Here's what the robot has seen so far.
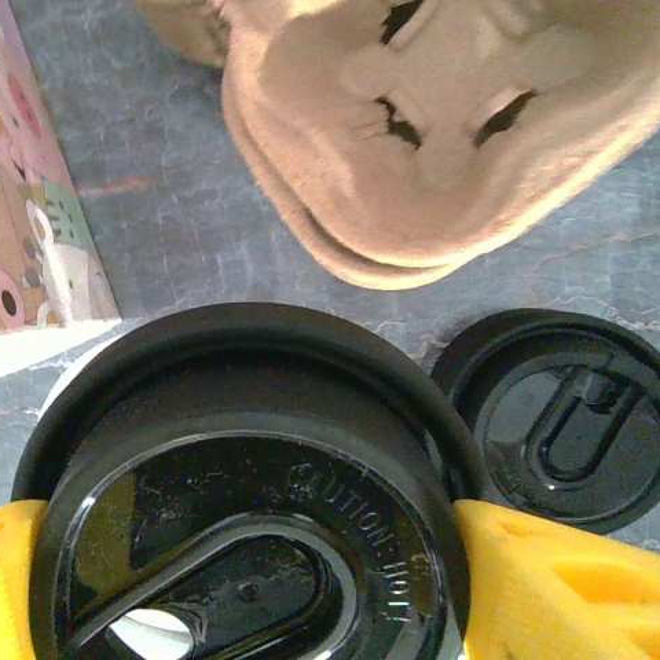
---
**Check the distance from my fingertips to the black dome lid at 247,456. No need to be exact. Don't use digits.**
Two centimetres

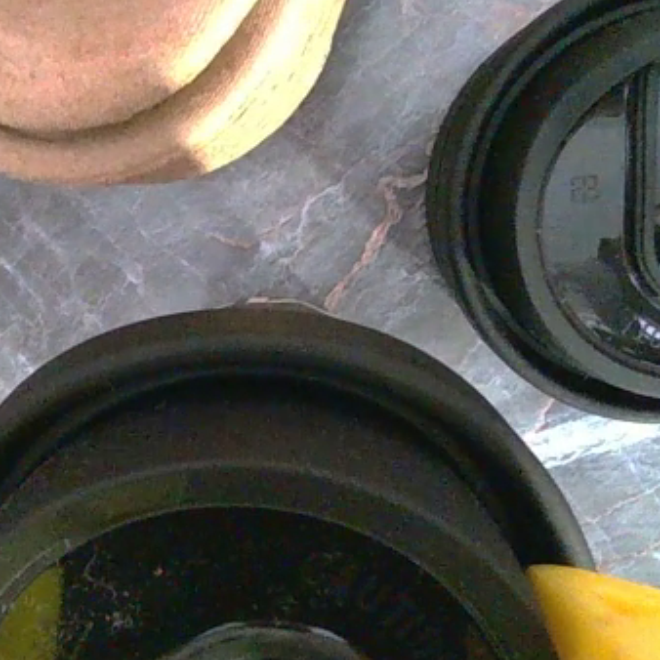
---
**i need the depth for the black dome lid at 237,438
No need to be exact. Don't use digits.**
Eight centimetres

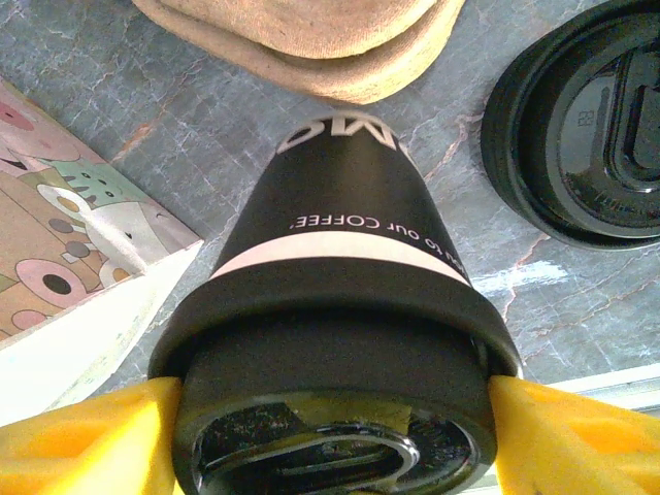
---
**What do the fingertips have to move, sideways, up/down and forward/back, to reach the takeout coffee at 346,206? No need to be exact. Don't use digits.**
Zero centimetres to the right, four centimetres up, two centimetres forward

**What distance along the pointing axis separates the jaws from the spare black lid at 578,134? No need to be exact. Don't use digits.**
Seven centimetres

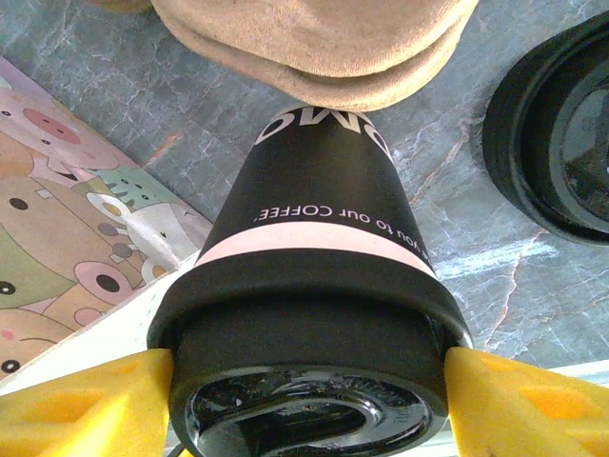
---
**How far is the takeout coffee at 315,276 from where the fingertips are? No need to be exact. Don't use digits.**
Three centimetres

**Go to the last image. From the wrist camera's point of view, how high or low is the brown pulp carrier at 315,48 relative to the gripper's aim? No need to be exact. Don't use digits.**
Seven centimetres up

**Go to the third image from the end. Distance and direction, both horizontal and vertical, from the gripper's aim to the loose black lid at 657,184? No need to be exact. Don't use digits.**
Seven centimetres to the right, three centimetres up

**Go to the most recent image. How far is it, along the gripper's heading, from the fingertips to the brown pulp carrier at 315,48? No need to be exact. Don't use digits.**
Four centimetres

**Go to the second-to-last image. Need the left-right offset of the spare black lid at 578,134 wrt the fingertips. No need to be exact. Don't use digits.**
Eight centimetres to the right

